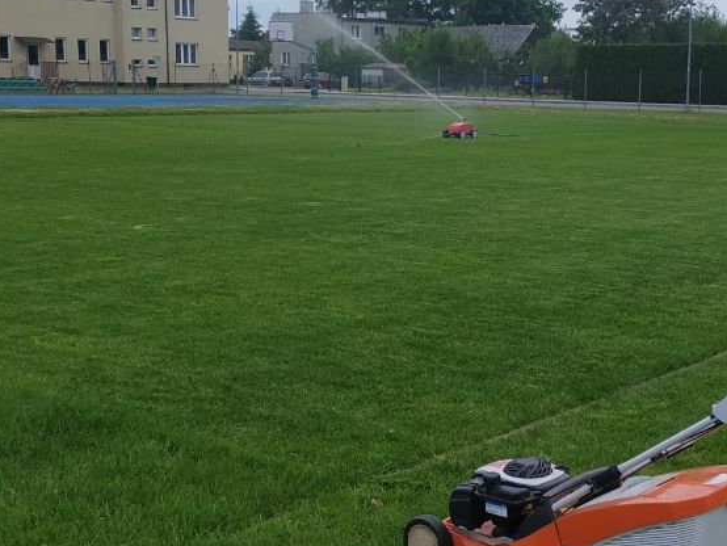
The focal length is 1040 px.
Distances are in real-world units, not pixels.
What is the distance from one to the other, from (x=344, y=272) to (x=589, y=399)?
435 cm

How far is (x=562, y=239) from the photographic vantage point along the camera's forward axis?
40.3ft

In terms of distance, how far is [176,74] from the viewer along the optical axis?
252 feet

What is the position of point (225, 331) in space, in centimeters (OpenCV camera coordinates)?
(-105, 44, 820)

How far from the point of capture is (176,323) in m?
8.47

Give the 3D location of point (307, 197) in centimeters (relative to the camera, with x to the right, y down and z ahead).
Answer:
(-85, -119, 1646)

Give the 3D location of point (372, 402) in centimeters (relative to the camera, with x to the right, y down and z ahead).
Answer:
(6, 80, 651)

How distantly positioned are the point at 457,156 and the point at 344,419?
732 inches

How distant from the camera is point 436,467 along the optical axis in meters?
5.42

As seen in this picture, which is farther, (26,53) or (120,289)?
(26,53)

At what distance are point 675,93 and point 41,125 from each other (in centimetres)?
4210

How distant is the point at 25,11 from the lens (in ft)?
222

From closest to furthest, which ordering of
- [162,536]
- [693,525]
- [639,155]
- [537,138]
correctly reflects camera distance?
[693,525] < [162,536] < [639,155] < [537,138]

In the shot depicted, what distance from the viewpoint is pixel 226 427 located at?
612cm

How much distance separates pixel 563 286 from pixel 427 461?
4476 mm

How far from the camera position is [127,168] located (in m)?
20.8

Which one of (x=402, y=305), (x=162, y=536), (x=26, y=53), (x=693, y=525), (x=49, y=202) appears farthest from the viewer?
(x=26, y=53)

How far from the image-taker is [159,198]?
53.2ft

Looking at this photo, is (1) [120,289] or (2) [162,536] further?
(1) [120,289]

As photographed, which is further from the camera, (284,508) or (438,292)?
(438,292)

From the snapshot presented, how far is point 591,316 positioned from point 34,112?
121 feet

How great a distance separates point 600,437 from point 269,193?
11.8 meters

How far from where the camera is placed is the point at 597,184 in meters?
18.4
